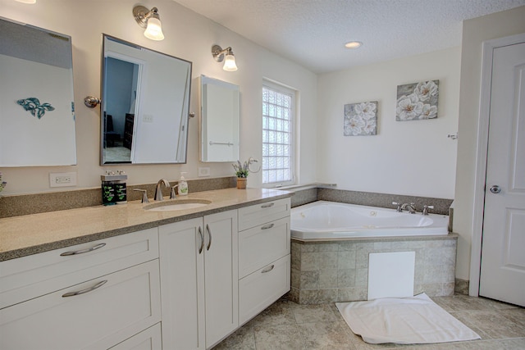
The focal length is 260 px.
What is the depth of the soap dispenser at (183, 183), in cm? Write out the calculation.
Edge pixels: (183, 171), (182, 195)
Physical size ≈ 18.1 cm
Size in the image = √((183 − 182)² + (195 − 171)²) = 24 px
Distance = focal length × physical size / size in the image = 260 × 18.1 / 24 = 196.1 cm
